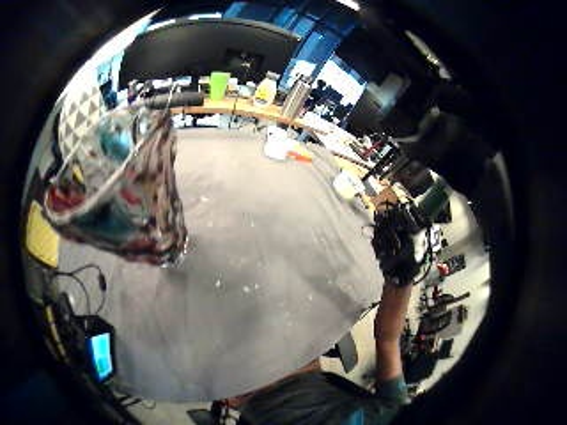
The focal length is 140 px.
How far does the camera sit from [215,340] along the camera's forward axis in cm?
16.6
